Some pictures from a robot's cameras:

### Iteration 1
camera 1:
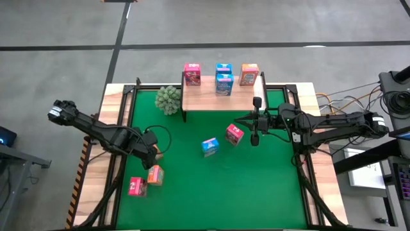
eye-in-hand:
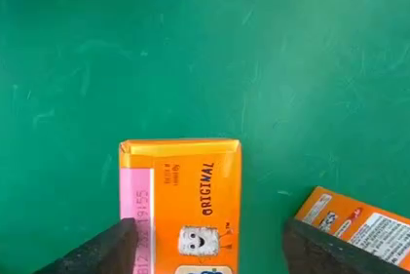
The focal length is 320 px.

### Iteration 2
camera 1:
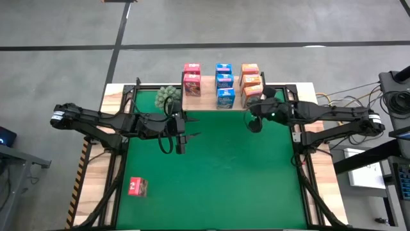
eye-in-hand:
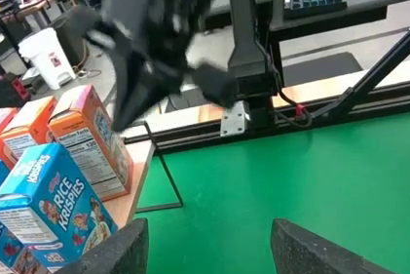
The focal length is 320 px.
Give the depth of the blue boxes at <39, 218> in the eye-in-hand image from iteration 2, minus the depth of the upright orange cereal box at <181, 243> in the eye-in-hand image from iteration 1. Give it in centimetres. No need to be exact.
13 cm
